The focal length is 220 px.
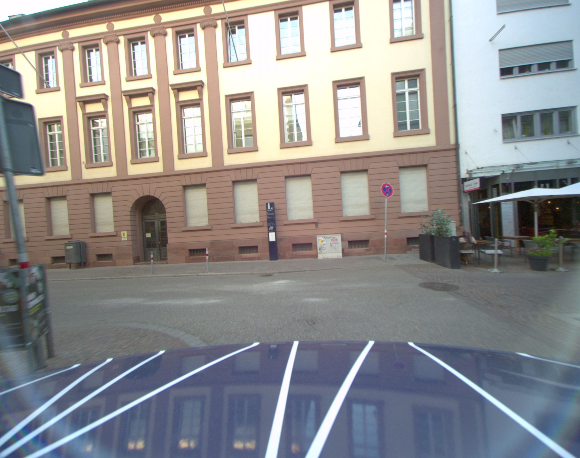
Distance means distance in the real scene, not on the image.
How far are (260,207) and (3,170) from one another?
8.63 m

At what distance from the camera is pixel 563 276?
5717 millimetres

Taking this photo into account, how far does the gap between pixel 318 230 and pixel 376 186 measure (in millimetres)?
3399

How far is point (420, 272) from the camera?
7039mm

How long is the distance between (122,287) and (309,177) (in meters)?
8.79

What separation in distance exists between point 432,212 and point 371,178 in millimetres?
3151

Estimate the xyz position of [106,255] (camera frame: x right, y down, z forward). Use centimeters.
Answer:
(-983, 142, 1232)

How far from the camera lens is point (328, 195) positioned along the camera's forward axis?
1065cm

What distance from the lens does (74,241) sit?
12604 mm

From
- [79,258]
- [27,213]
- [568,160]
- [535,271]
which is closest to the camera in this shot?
[535,271]

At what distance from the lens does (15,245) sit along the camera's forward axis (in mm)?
13181

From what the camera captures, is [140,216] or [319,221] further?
[140,216]

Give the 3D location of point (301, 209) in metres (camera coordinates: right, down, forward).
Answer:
(0.60, -0.99, 11.07)

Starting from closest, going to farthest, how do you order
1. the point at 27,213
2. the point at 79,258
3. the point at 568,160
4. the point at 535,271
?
the point at 535,271, the point at 568,160, the point at 79,258, the point at 27,213

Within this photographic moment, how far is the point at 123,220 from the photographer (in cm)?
1222

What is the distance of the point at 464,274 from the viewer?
650 centimetres

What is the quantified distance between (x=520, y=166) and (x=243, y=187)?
12689mm

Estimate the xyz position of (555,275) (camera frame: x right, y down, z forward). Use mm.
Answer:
(7293, 1265, 5863)

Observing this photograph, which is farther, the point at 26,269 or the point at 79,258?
the point at 26,269

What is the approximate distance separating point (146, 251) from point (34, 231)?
633cm

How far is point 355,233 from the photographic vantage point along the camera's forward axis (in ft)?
34.5

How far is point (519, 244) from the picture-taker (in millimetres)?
7789
